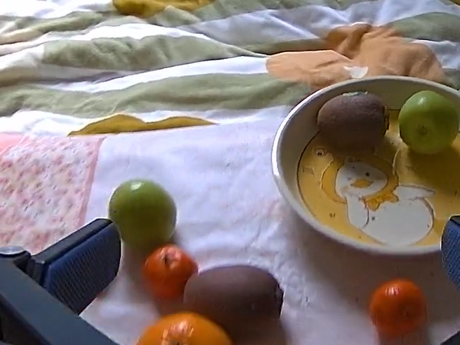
- Sorting the green fruit @ (427, 119) and the brown kiwi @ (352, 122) by pixel x in descending order, which comes first, the green fruit @ (427, 119) or the brown kiwi? Return JSON.
- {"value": "the green fruit"}
- Suppose a robot drags the green fruit @ (427, 119) a little to the right. Relative to the image, is that away from the centre or toward the centre? Return JSON.
- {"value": "away from the centre"}
